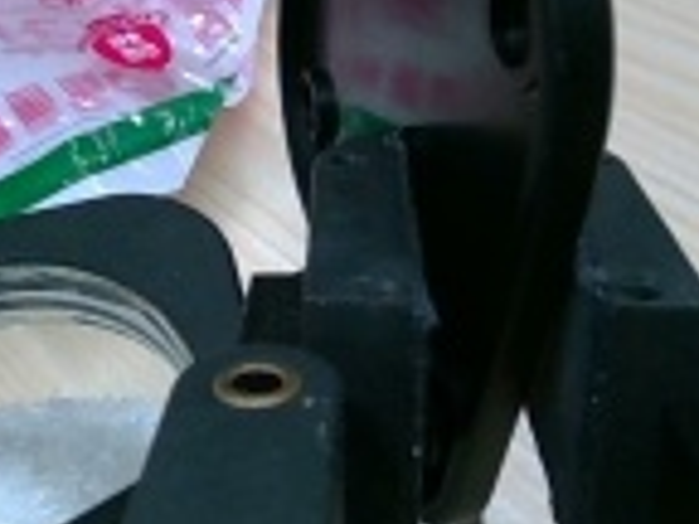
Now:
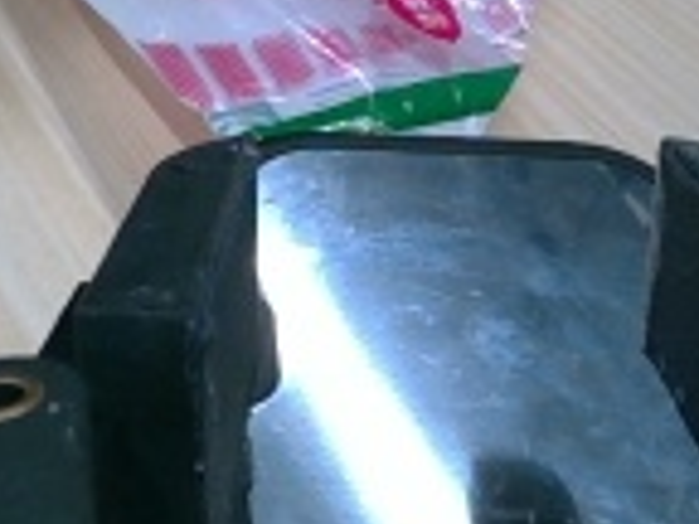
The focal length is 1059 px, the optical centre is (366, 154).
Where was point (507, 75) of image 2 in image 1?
[222, 87]
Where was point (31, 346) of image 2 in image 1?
out of view
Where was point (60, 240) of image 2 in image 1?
out of view
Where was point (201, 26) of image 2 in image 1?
out of view
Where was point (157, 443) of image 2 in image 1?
on the gripper
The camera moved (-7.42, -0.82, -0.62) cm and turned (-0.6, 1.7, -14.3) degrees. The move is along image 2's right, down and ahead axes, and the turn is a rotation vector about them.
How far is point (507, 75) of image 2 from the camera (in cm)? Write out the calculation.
Same point in image 1: (222, 87)
Lens distortion: small
Corrected for the turn = (222, 87) rotated by (0.6, -1.7, 14.3) degrees = (213, 38)
Parallax in x = 213 - 507 = -294 px
Pixels from centre = 213 - 366 = -153 px
Depth = (focal length × move right - pixels from centre × move ahead) / parallax = (1059 × (-7.42) - (-153) × (-0.62)) / (-294) = (-7857.78 - 94.86) / (-294) = -7952.64 / (-294) = 27.0 cm
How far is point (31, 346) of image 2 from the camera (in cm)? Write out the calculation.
Same point in image 1: out of view, so can't triangulate
Depth ≈ 21.6 cm
